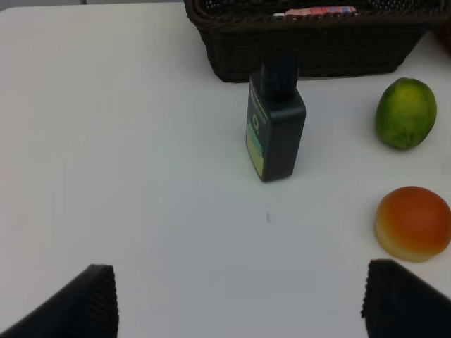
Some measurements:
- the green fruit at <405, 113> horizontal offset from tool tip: 17.3cm to the right
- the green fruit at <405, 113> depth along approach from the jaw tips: 31.2cm
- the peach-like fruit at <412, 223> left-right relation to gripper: right
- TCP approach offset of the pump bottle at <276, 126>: 24.0cm
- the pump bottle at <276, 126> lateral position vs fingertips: 3.7cm to the right
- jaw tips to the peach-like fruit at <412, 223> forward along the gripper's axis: 20.5cm
